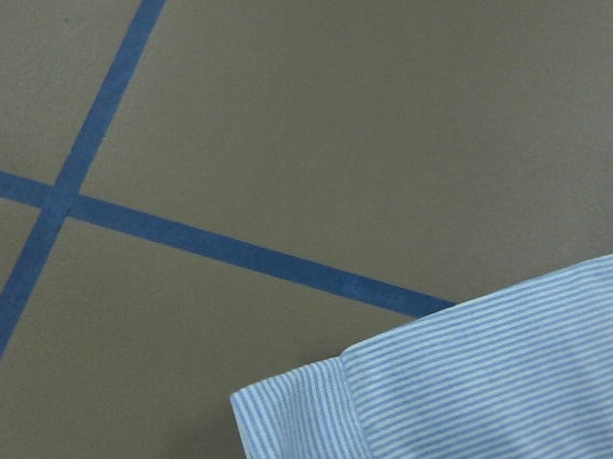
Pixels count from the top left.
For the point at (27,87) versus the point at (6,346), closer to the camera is the point at (6,346).
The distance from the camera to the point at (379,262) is 7.9 inches.
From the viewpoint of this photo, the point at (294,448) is 6.6 inches away.
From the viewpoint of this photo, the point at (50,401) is 6.8 inches away.
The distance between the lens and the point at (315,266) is 7.7 inches.
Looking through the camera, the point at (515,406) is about 7.1 inches away.
